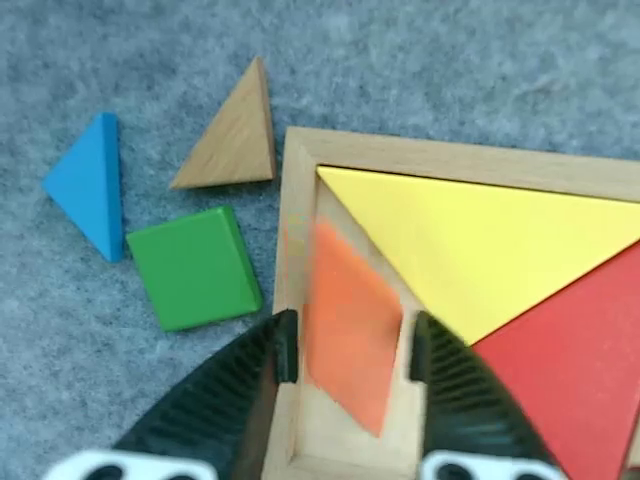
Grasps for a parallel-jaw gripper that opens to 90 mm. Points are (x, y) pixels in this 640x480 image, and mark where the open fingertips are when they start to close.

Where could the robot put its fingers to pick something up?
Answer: [[27, 181], [153, 189]]

